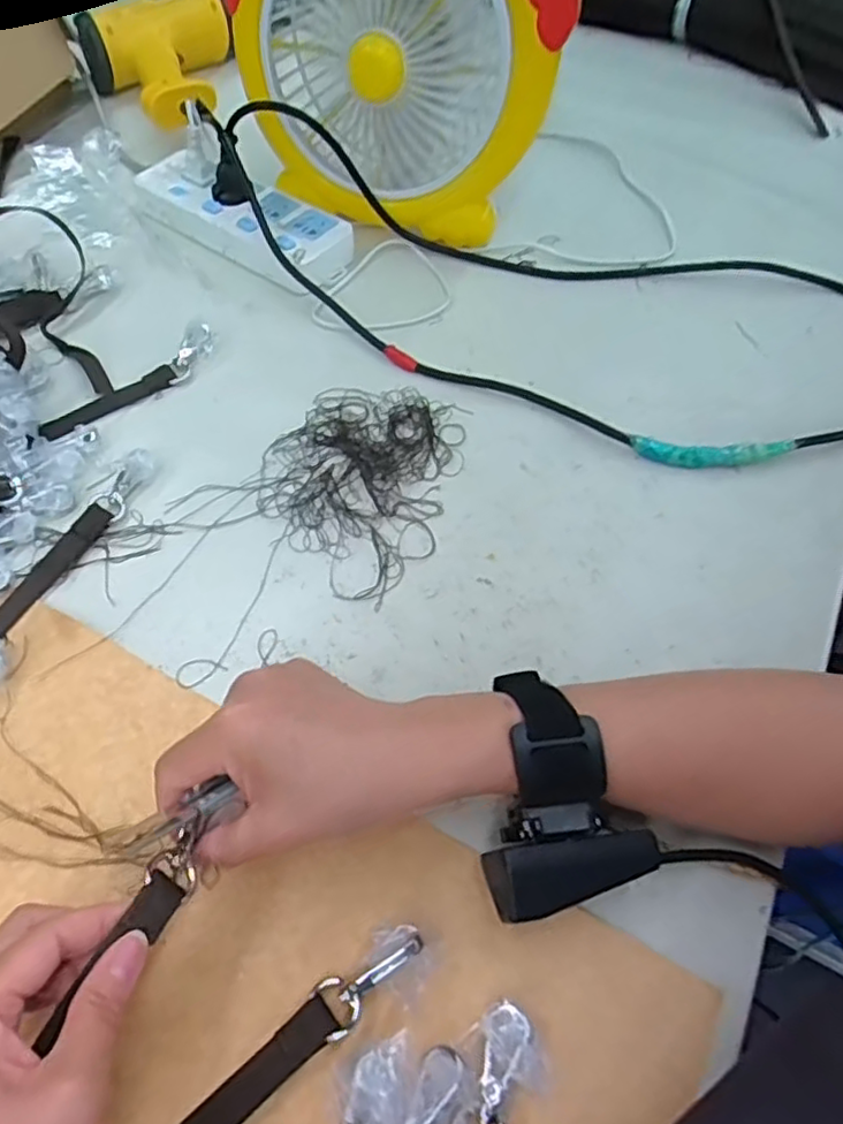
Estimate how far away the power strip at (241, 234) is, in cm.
60.4
